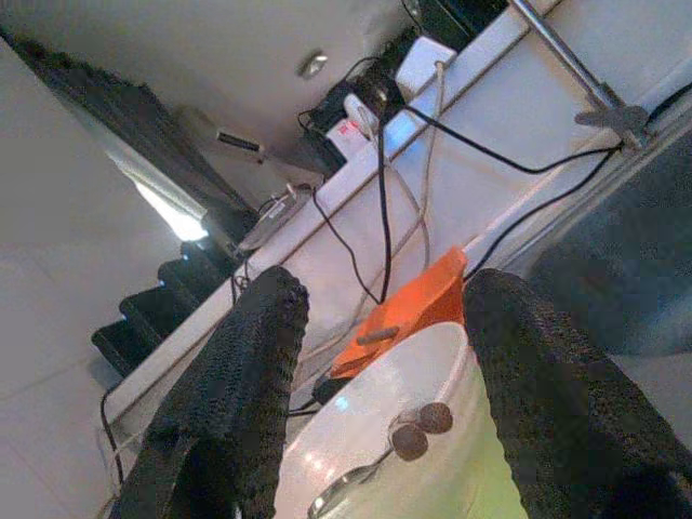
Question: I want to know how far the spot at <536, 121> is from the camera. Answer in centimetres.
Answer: Approx. 56.4 cm.

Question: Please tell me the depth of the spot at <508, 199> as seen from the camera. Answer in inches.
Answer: Approx. 23.1 in.

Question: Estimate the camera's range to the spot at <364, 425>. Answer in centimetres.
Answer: Approx. 28.3 cm.

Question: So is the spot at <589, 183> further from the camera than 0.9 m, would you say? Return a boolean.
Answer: False

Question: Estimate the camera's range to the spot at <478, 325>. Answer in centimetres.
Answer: Approx. 9.8 cm.

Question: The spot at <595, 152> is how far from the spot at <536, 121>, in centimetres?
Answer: Approx. 8.2 cm.

